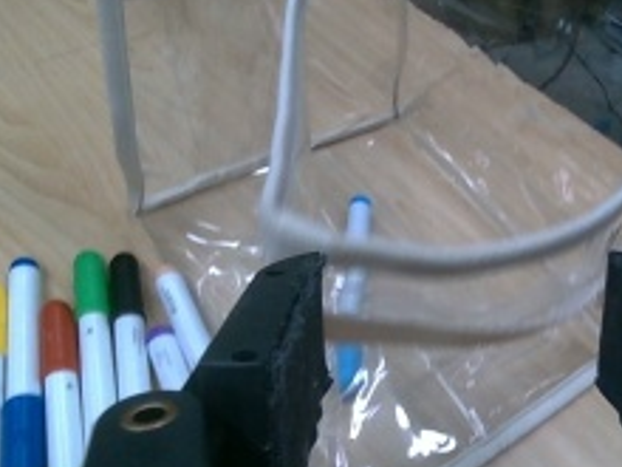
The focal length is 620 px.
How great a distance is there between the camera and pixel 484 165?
1.424ft

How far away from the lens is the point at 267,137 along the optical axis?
0.450m

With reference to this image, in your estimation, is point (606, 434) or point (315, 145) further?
point (315, 145)

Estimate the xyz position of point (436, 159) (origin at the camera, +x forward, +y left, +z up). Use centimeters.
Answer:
(43.8, -9.2, 5.3)

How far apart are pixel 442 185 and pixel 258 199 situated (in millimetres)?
125

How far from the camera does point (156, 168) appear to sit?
43.0 centimetres

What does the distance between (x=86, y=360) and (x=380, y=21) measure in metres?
0.388

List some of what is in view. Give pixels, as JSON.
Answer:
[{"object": "clear pouch", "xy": [436, 267]}]

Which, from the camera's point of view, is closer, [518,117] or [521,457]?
[521,457]

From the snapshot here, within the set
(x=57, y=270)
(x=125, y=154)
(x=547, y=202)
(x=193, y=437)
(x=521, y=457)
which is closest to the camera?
(x=193, y=437)

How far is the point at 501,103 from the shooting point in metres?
0.483

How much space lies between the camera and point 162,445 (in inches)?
2.51

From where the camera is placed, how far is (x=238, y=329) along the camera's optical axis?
0.079 meters

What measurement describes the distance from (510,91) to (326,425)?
322 millimetres

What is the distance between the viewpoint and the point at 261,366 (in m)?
0.070

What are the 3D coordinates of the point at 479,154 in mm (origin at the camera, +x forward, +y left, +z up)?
(442, -124, 58)

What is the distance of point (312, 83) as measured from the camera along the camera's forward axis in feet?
1.621

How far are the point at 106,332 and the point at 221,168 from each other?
139 millimetres
